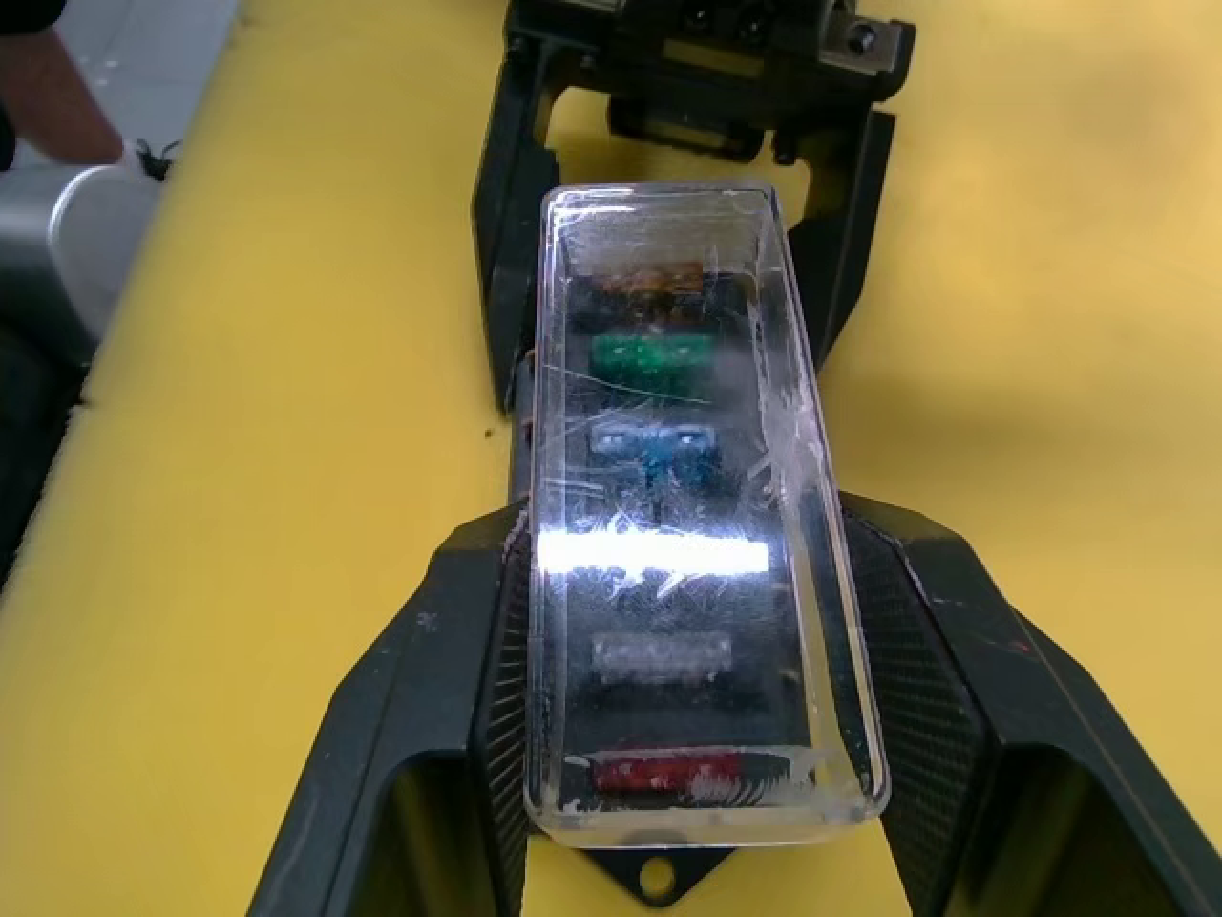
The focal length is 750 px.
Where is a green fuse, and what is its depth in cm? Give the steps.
Pixel: (659, 363)
Endpoints: (592, 364), (711, 364)
Apparent size = 711 − 592 = 119 px
True size ≈ 1.7 cm
Depth = focal length × true size ÷ apparent size = 750 × 1.7 ÷ 119 = 10.7 cm
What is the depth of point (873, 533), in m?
0.079
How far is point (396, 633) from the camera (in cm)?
6.8
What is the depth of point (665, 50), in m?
0.145
